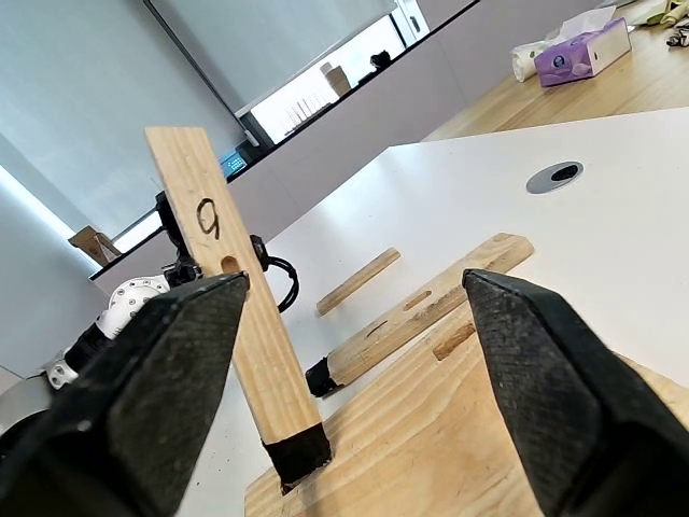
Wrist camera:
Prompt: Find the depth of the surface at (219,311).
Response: 0.082 m.

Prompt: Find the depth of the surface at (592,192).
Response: 0.320 m.

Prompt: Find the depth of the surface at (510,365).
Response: 0.074 m.

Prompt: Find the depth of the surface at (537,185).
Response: 0.384 m.

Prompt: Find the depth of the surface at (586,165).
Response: 0.360 m.

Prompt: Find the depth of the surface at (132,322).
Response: 0.065 m.

